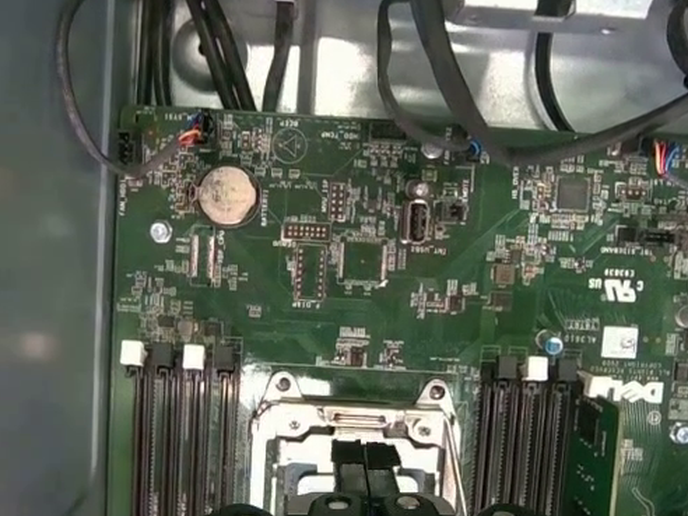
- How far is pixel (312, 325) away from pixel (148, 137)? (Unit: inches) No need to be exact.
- about 4 in
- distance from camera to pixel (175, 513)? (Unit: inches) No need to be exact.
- about 8 in
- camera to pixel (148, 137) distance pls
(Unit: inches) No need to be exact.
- about 8 in
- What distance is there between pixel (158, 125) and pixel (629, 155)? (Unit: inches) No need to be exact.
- about 7 in
